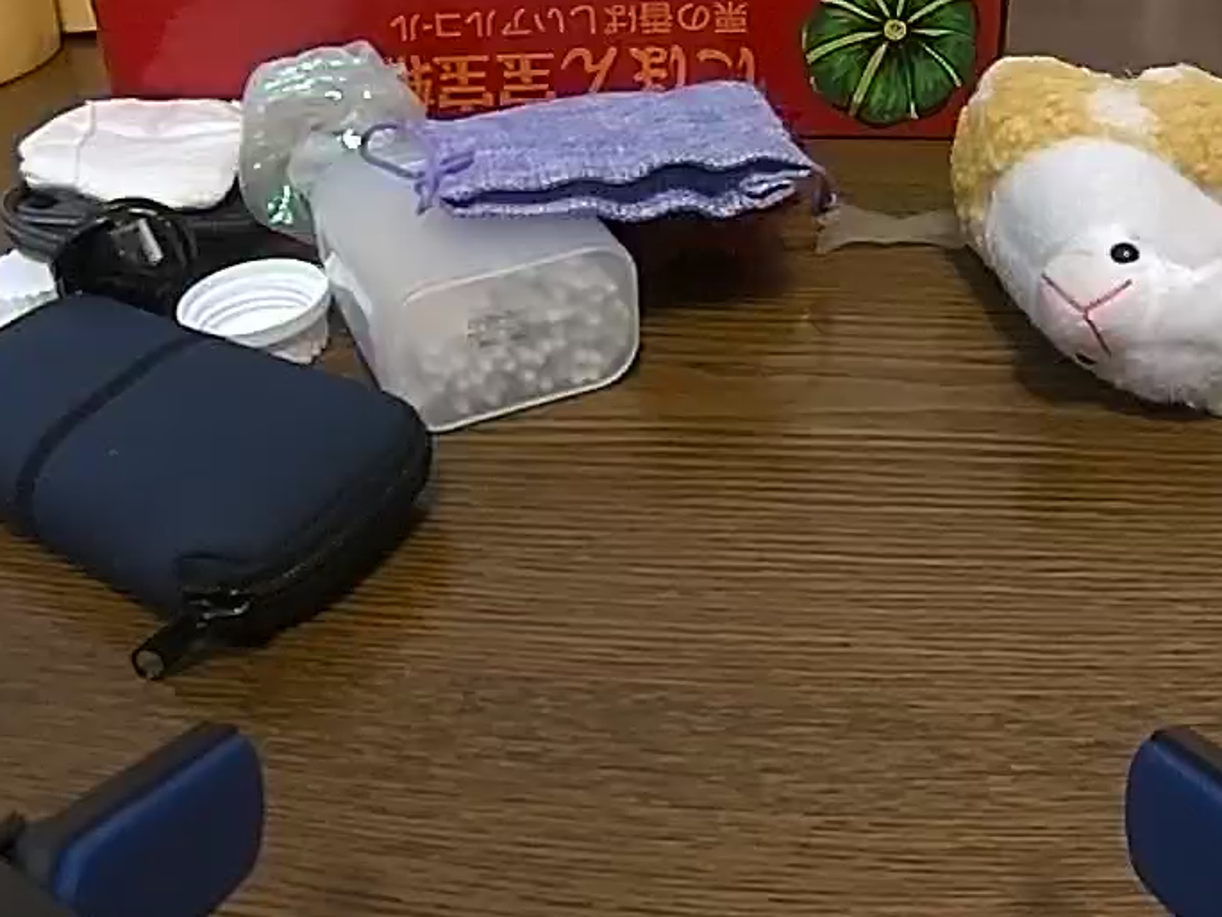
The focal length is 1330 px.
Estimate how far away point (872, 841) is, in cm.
21.0
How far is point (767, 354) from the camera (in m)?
0.34
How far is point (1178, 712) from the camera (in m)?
0.23
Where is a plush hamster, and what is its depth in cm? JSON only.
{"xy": [1128, 210], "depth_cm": 29.7}
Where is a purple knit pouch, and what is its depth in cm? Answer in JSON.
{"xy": [711, 145], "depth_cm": 32.3}
